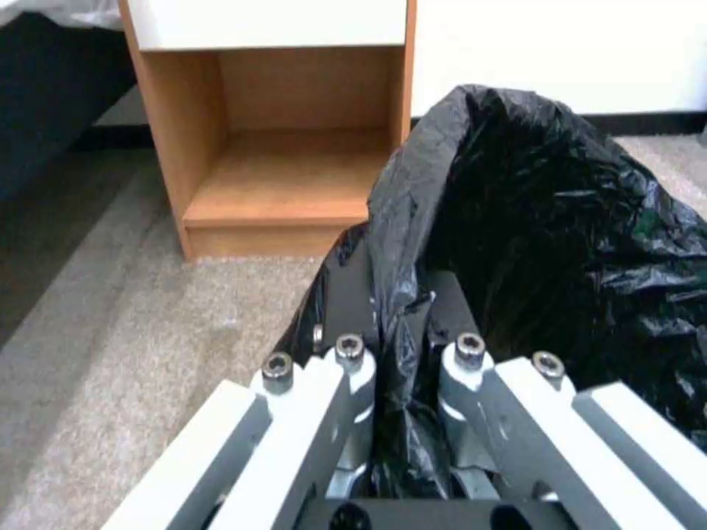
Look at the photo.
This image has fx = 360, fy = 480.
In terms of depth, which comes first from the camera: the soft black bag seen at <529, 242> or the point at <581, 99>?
soft black bag seen at <529, 242>
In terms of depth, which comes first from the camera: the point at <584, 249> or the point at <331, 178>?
point at <584, 249>
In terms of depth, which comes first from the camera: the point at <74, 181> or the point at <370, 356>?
point at <370, 356>
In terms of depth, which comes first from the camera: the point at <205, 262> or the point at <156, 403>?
point at <156, 403>
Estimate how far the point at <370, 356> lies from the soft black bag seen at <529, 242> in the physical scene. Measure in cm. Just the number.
14.8
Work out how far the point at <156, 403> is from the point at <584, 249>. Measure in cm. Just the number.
49.7
